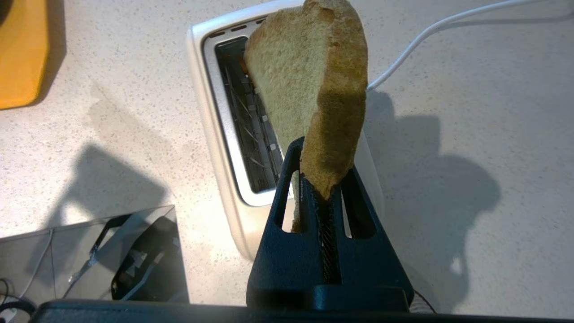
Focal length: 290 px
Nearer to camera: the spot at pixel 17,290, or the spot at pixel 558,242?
The spot at pixel 558,242
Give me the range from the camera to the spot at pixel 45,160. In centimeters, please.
About 40.2cm
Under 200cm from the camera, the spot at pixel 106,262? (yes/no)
Yes
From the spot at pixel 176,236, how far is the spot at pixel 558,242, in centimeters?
About 50.1cm
